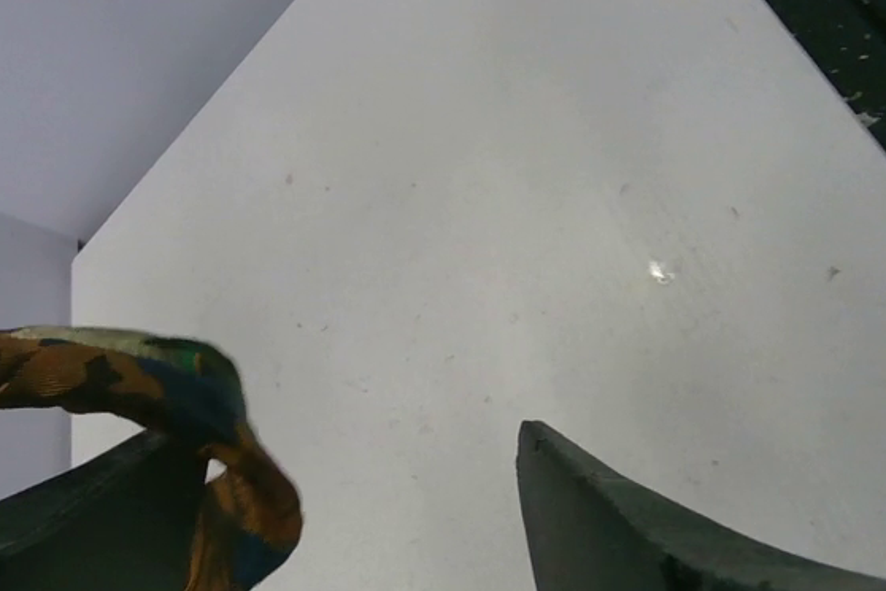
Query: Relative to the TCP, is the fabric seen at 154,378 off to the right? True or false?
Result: false
